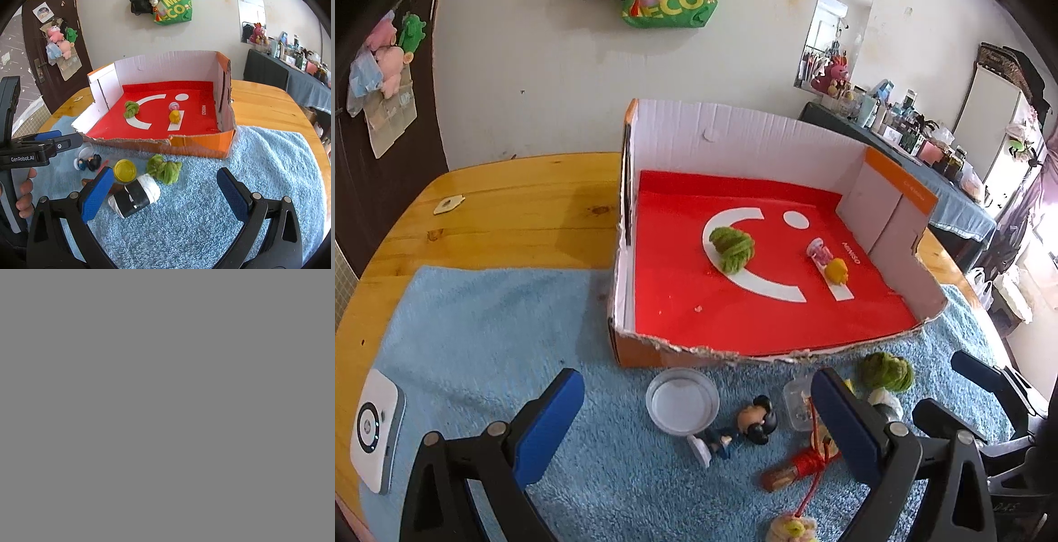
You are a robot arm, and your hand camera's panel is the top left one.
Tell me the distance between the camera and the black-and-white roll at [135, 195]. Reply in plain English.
In camera coordinates, the black-and-white roll at [135, 195] has a depth of 12.7 centimeters.
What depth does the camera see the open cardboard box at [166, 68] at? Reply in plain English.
Measured from the camera, the open cardboard box at [166, 68] is 29.7 centimeters away.
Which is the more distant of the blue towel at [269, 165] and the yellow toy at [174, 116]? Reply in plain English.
Between the blue towel at [269, 165] and the yellow toy at [174, 116], the greater distance from the camera belongs to the yellow toy.
